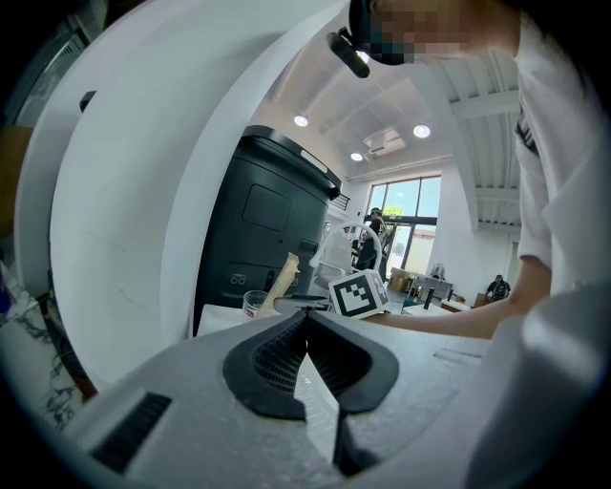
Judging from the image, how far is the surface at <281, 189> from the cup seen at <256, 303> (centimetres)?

36.6

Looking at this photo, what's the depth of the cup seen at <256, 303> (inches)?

12.8

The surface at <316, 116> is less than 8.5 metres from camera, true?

Yes

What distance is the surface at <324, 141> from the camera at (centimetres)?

535.3

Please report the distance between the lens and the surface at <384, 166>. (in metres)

5.061

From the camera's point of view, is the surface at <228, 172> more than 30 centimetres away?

Yes

